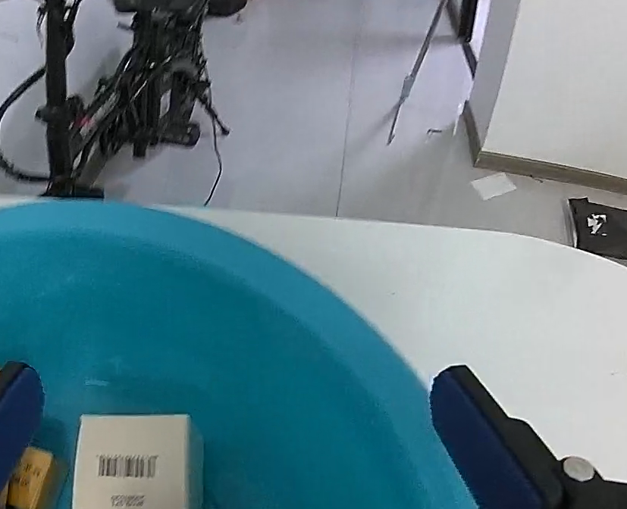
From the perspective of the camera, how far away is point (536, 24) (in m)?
1.142

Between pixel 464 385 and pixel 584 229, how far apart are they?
1606mm

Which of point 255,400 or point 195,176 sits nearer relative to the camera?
point 255,400

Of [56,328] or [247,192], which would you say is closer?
[56,328]

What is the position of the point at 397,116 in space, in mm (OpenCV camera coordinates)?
(354, -553, 1820)

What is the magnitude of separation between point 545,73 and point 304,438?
4.812ft

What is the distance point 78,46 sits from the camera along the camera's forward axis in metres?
1.231

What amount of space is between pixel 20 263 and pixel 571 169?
177.3 cm

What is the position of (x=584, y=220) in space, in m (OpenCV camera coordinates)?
(0.967, -0.105, 1.448)

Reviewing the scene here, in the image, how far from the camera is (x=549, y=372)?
264 millimetres

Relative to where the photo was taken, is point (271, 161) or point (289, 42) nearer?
point (271, 161)

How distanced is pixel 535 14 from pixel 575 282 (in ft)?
3.844

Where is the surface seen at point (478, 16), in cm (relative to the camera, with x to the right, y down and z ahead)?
(96.5, -128.2, 222.8)

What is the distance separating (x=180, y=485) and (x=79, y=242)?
0.125m

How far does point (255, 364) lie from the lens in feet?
0.634

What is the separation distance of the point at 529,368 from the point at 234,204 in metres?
1.298

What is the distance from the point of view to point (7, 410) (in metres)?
0.082

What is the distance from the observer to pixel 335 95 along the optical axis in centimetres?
190.0

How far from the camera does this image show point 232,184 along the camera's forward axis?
1542 millimetres

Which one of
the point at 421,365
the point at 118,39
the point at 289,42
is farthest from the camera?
the point at 289,42

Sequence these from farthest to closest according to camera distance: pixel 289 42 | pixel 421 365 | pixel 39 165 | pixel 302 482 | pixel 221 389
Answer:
1. pixel 289 42
2. pixel 39 165
3. pixel 421 365
4. pixel 221 389
5. pixel 302 482

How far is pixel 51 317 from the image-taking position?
0.722ft

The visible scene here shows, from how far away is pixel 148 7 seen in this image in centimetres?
103.6
